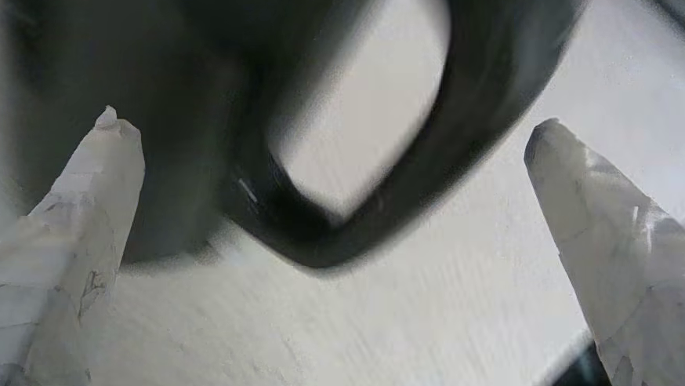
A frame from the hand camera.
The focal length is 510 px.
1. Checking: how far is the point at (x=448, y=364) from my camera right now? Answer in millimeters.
Roughly 305mm.
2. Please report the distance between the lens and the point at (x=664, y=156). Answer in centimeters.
55.0cm, roughly.
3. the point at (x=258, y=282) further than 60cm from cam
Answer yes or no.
no
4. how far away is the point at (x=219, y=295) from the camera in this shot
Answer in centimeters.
Roughly 25.7cm from the viewpoint.
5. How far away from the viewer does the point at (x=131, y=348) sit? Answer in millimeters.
The point at (x=131, y=348) sits about 226mm away.
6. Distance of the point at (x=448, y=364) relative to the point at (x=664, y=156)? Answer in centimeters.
I'd say 39.0cm.
